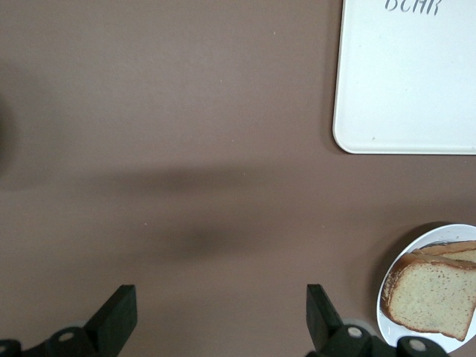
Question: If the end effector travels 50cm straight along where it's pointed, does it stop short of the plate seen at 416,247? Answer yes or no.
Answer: No

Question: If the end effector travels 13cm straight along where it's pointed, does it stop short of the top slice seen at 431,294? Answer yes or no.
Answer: Yes

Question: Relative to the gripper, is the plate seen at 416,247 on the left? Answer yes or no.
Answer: No

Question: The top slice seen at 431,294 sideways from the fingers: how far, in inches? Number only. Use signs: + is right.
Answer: 10.8

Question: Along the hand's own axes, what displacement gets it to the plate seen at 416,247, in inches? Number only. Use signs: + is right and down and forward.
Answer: (10.4, 2.1, 9.6)

